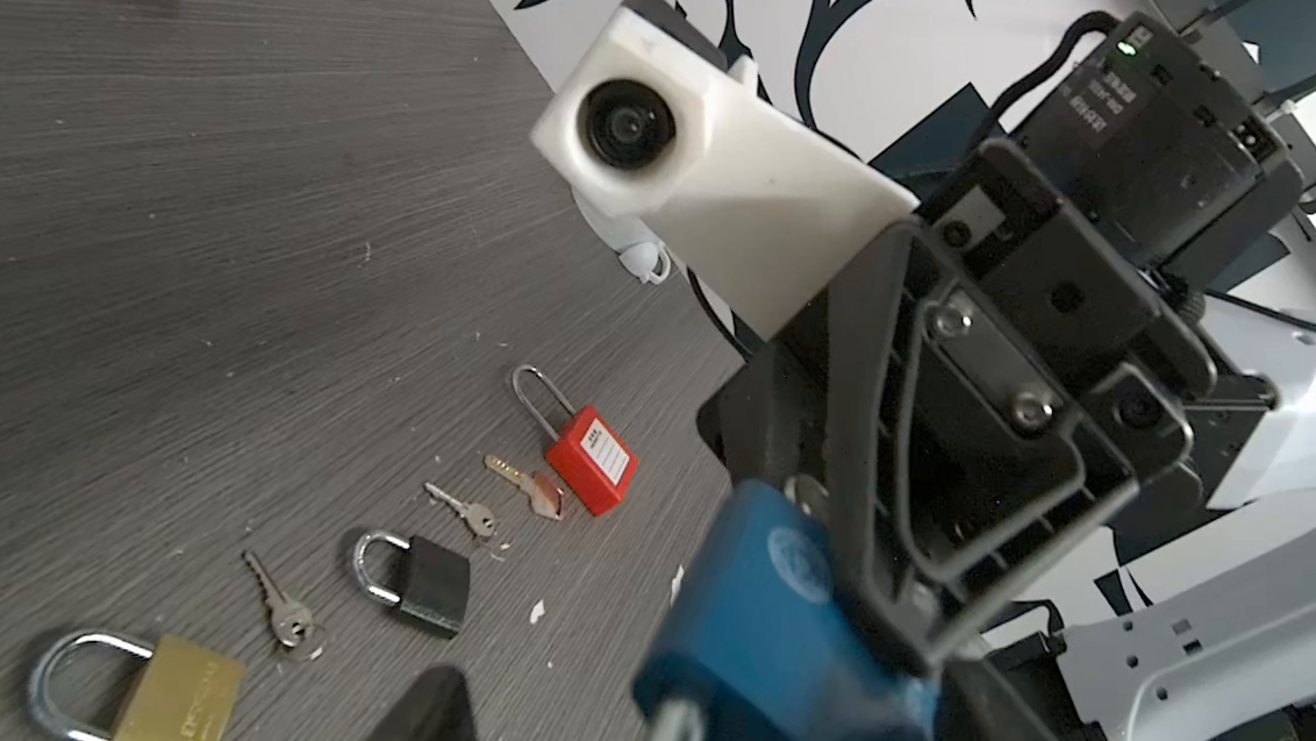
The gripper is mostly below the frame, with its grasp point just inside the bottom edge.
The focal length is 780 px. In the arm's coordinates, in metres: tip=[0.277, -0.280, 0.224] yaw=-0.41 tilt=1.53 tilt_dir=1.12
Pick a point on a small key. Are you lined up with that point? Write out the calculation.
Small key: at (281, 613)
Spot straight below the gripper: (691, 719)
Error right in the image ≈ 0.003 m
Error up in the image ≈ 0.126 m
Image right, in the arm's axes = (cos(yaw), sin(yaw)) = (cos(-0.41), sin(-0.41)) = (0.917, -0.399)
Image up, in the arm's axes = (-sin(yaw), cos(yaw)) = (0.399, 0.917)
Move = error right × image right + error up × image up = 0.003 × (0.917, -0.399) + 0.126 × (0.399, 0.917) = (0.053, 0.114) m
New position = tip + move = (0.277, -0.280) + (0.053, 0.114) = (0.330, -0.166) m
Length of the move = √(0.053² + 0.114²) = 0.126 m
Lined up (within 0.02 m)? 0.126 ≥ 0.02, so no
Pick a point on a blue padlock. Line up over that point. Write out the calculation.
Blue padlock: at (774, 686)
Spot straight below the gripper: (691, 719)
Error right in the image ≈ -0.004 m
Error up in the image ≈ -0.005 m (as if seen from straight overhead; perspective puts the point's pixel above the landing spot)
Image right, in the arm's axes = (cos(yaw), sin(yaw)) = (cos(-0.41), sin(-0.41)) = (0.917, -0.399)
Image up, in the arm's axes = (-sin(yaw), cos(yaw)) = (0.399, 0.917)
Move = error right × image right + error up × image up = -0.004 × (0.917, -0.399) + (-0.005) × (0.399, 0.917) = (-0.006, -0.003) m
New position = tip + move = (0.277, -0.280) + (-0.006, -0.003) = (0.271, -0.283) m
Length of the move = √((-0.006)² + (-0.003)²) = 0.007 m
Lined up already (within 0.02 m)? 0.007 < 0.02, so yes
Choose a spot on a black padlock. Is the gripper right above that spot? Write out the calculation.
Black padlock: at (419, 583)
Spot straight below the gripper: (691, 719)
Error right in the image ≈ 0.044 m (as if seen from straight overhead; perspective puts the point's pixel left of the landing spot)
Error up in the image ≈ 0.157 m
Image right, in the arm's axes = (cos(yaw), sin(yaw)) = (cos(-0.41), sin(-0.41)) = (0.917, -0.399)
Image up, in the arm's axes = (-sin(yaw), cos(yaw)) = (0.399, 0.917)
Move = error right × image right + error up × image up = 0.044 × (0.917, -0.399) + 0.157 × (0.399, 0.917) = (0.103, 0.126) m
New position = tip + move = (0.277, -0.280) + (0.103, 0.126) = (0.380, -0.154) m
Length of the move = √(0.103² + 0.126²) = 0.163 m
Lined up (within 0.02 m)? 0.163 ≥ 0.02, so no
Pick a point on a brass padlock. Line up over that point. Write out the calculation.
Brass padlock: at (152, 712)
Spot straight below the gripper: (691, 719)
Error right in the image ≈ -0.018 m
Error up in the image ≈ 0.079 m
Image right, in the arm's axes = (cos(yaw), sin(yaw)) = (cos(-0.41), sin(-0.41)) = (0.917, -0.399)
Image up, in the arm's axes = (-sin(yaw), cos(yaw)) = (0.399, 0.917)
Move = error right × image right + error up × image up = -0.018 × (0.917, -0.399) + 0.079 × (0.399, 0.917) = (0.015, 0.080) m
New position = tip + move = (0.277, -0.280) + (0.015, 0.080) = (0.292, -0.200) m
Length of the move = √(0.015² + 0.080²) = 0.081 m
Lined up already (within 0.02 m)? 0.081 ≥ 0.02, so no
